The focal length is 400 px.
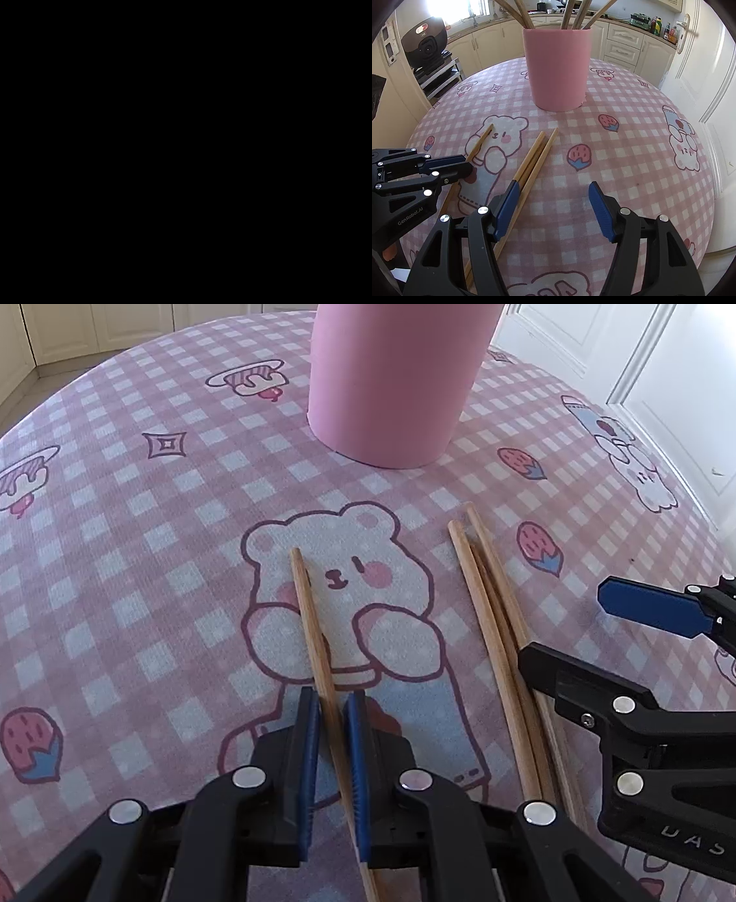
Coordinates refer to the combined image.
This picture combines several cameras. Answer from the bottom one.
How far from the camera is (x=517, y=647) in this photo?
151mm

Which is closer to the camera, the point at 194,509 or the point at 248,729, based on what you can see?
the point at 248,729

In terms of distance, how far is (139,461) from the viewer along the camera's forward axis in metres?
0.164

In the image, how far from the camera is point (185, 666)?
122 mm

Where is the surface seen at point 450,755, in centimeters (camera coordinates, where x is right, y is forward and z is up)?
(2.8, 12.5, -5.0)

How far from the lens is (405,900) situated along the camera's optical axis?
0.096 metres

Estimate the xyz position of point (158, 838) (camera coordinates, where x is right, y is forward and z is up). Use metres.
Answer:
(-0.039, 0.060, -0.046)

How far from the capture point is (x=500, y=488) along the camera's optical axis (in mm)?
201

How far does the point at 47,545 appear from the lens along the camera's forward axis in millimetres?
132

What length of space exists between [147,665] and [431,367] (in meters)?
0.157

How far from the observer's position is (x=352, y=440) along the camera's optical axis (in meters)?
0.180

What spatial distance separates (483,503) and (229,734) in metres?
0.156

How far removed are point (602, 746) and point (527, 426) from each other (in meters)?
0.226

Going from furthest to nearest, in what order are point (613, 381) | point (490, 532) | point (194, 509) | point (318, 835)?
point (613, 381), point (490, 532), point (194, 509), point (318, 835)

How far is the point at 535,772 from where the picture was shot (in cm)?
12.4

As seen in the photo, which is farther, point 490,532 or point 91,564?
point 490,532

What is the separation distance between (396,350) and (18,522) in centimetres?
18.8
